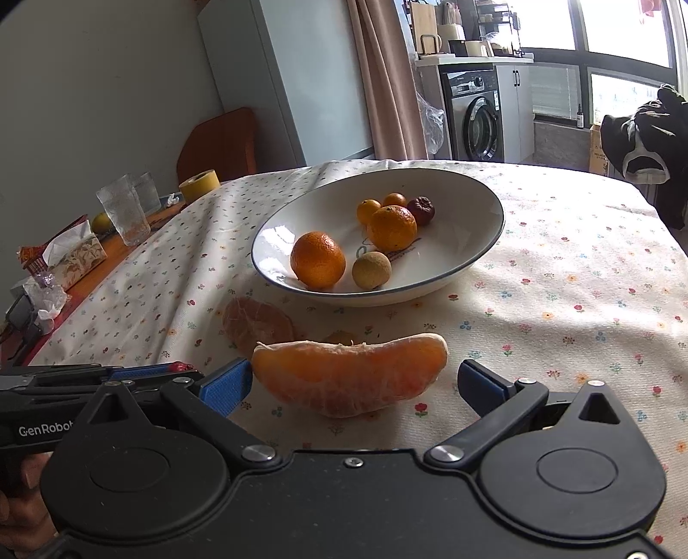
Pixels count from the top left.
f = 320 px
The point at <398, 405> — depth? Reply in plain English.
The point at <398, 405> lies at roughly 15.9 centimeters from the camera.
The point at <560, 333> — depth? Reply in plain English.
The point at <560, 333> lies at roughly 16.3 centimeters from the camera.
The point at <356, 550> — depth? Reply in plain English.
The point at <356, 550> lies at roughly 3.4 centimeters from the camera.
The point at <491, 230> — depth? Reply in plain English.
The point at <491, 230> lies at roughly 20.9 centimeters from the camera.
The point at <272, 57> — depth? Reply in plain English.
The point at <272, 57> lies at roughly 81.9 centimeters from the camera.
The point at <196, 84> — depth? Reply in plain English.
The point at <196, 84> lies at roughly 109.3 centimeters from the camera.
